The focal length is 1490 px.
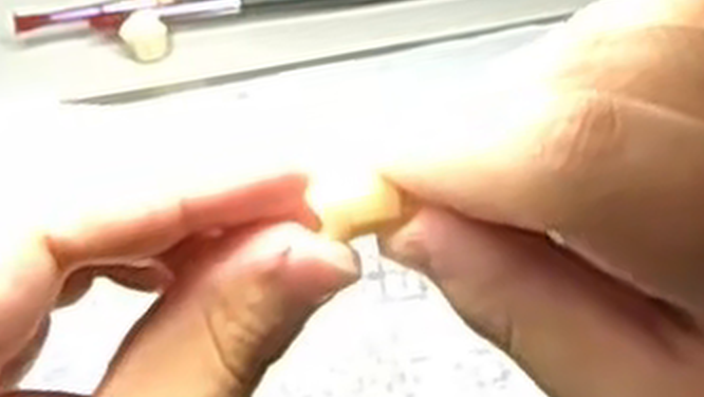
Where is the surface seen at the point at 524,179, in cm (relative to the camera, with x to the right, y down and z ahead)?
(2.3, -0.3, 20.1)

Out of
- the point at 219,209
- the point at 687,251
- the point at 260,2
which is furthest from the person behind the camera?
the point at 260,2

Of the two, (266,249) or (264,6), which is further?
(264,6)

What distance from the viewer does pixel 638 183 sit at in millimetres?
194

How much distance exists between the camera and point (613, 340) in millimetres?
226

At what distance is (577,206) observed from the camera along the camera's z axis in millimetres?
197

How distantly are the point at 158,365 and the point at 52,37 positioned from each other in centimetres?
35.6

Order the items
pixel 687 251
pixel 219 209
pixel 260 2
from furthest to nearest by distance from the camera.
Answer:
pixel 260 2 > pixel 219 209 > pixel 687 251

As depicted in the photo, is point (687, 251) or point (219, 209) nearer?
point (687, 251)

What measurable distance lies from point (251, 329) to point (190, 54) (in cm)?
33.9

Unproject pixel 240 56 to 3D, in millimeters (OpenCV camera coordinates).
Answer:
(-41, -53, 561)

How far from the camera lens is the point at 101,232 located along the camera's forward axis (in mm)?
221

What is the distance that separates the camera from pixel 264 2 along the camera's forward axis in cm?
56.2

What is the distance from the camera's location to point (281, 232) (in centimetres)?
23.3

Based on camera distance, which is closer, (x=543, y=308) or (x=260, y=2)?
(x=543, y=308)

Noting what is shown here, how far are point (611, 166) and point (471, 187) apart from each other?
0.023 metres

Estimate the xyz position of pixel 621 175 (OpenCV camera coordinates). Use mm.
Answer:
(36, -3, 195)

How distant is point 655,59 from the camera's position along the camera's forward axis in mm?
210

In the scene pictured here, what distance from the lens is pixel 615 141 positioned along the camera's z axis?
0.648ft

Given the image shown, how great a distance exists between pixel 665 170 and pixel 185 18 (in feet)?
1.265

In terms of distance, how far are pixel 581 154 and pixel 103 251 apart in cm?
7.3

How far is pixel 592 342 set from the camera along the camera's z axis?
22.7cm
